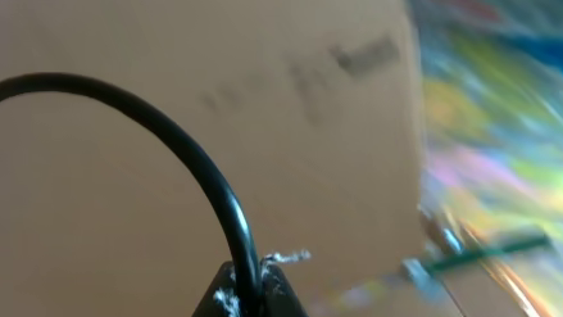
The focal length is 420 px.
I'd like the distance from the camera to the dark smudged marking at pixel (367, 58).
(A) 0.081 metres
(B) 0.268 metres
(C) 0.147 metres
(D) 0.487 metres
(D) 0.487 metres
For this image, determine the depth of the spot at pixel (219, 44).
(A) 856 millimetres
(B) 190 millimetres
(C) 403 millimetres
(C) 403 millimetres
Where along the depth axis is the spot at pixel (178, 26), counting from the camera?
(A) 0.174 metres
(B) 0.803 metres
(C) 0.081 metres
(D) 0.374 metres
(D) 0.374 metres
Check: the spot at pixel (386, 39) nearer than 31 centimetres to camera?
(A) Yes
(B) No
(B) No
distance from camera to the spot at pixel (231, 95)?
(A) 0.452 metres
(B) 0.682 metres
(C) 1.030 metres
(A) 0.452 metres
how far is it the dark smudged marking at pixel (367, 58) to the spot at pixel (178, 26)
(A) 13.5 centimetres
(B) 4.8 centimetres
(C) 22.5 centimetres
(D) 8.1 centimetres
(C) 22.5 centimetres
